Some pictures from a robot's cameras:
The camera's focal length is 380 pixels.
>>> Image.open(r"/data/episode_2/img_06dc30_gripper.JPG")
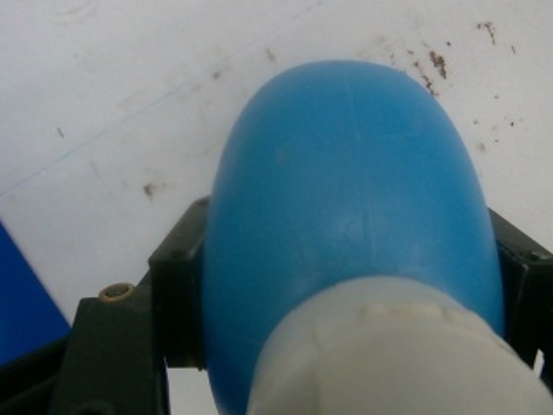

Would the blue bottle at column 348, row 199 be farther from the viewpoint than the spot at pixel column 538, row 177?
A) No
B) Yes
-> A) No
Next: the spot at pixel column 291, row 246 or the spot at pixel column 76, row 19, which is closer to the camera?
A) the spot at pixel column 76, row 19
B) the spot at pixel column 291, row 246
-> B) the spot at pixel column 291, row 246
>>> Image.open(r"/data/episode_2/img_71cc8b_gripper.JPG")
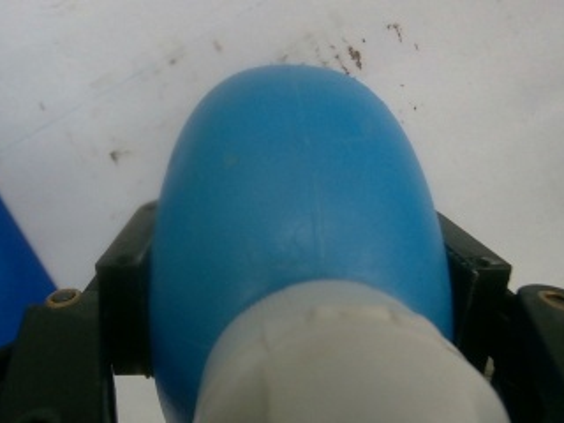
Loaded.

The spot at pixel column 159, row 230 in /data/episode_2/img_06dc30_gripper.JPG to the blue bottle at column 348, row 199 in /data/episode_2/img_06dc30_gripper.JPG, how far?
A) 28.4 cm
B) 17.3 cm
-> B) 17.3 cm
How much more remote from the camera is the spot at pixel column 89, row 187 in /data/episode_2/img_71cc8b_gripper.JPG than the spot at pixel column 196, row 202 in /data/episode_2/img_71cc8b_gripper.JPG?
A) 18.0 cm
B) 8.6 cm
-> A) 18.0 cm
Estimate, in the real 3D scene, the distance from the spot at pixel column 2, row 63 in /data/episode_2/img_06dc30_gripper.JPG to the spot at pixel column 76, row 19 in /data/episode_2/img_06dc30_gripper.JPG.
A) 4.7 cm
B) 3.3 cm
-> A) 4.7 cm
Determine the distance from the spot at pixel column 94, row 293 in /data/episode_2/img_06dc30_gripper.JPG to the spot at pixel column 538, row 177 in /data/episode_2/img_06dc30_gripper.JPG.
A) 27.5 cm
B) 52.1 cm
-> A) 27.5 cm
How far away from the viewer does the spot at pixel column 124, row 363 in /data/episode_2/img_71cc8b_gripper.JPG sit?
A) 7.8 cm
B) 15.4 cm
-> A) 7.8 cm
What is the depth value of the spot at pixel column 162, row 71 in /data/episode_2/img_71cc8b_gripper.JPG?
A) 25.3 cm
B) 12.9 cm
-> A) 25.3 cm
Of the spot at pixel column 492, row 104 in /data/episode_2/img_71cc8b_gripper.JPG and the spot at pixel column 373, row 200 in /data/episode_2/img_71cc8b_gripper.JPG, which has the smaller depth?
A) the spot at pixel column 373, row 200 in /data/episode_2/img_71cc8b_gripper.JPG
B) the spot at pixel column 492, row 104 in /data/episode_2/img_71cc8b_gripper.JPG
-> A) the spot at pixel column 373, row 200 in /data/episode_2/img_71cc8b_gripper.JPG
